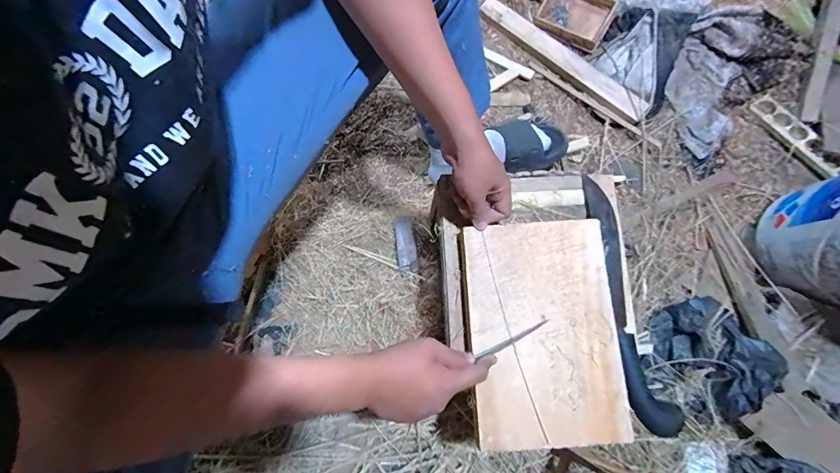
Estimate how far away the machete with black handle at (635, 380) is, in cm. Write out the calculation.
Opposite edges: (581, 174), (670, 437)
Actual size ≈ 38.8 cm
Size in pixels = sqrt((670 - 581)^2 + (437 - 174)^2) = 278 px
Focal length ≈ 390 px
Depth = focal length * actual size / size in pixels = 390 * 38.8 / 278 = 54.4 cm
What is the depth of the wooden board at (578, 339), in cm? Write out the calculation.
Opposite edges: (534, 222), (557, 448)
Actual size ≈ 29.7 cm
Size in pixels = sqrt((557 - 534)^2 + (448 - 222)^2) = 227 px
Depth = focal length * actual size / size in pixels = 390 * 29.7 / 227 = 51.0 cm
